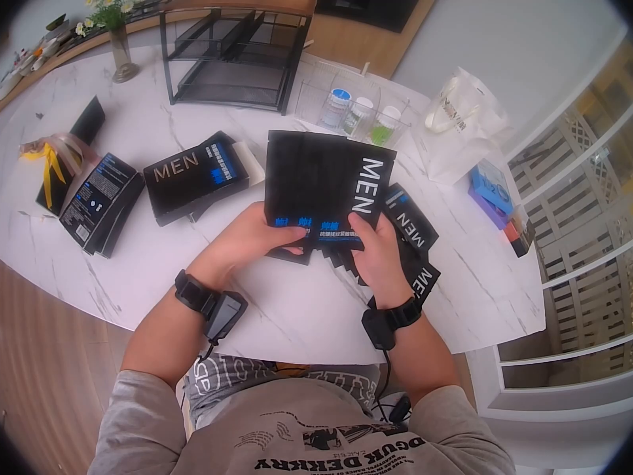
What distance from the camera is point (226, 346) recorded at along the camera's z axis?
13.11 inches

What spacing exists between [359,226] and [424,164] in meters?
0.387

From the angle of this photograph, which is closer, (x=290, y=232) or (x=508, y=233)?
(x=290, y=232)

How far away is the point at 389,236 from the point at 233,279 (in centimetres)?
24.8

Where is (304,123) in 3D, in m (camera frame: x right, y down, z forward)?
(-0.030, -0.272, 0.538)

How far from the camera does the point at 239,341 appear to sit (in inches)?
13.41

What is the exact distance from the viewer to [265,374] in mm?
550

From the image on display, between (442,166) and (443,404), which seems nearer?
(443,404)

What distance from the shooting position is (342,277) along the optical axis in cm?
41.7

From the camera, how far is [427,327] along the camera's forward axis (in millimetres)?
341

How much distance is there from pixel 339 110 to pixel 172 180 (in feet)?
1.233

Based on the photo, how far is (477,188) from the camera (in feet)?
1.879

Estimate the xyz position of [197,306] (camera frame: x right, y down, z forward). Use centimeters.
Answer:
(-15.4, 9.0, 28.0)

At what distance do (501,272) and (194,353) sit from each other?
0.739 metres

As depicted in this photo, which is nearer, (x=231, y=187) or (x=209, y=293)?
(x=209, y=293)

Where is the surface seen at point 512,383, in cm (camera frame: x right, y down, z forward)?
(167.2, 127.1, 126.8)

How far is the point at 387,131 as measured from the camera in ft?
1.657

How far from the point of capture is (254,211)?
306 mm

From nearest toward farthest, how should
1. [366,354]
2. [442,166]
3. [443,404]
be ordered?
[443,404]
[366,354]
[442,166]

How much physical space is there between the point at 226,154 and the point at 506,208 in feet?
2.565

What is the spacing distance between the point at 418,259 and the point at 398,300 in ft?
0.523

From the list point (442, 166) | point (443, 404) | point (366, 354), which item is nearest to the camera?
point (443, 404)

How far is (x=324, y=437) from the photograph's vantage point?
0.251 m
